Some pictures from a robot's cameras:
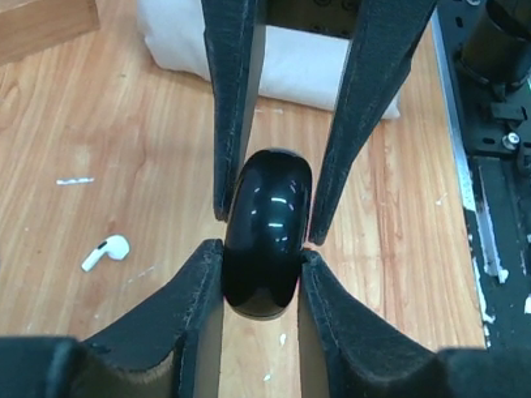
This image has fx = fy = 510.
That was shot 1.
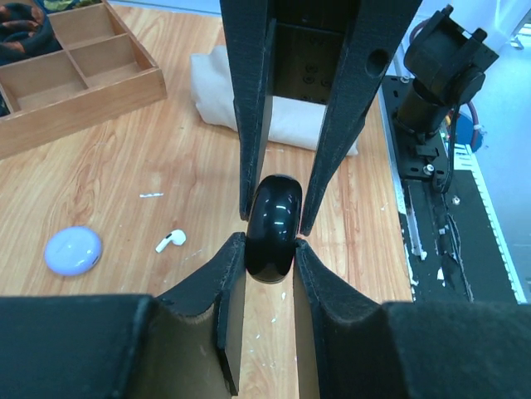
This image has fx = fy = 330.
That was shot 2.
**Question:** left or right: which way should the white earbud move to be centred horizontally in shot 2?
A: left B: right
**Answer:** B

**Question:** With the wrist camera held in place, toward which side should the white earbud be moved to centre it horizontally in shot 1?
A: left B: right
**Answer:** B

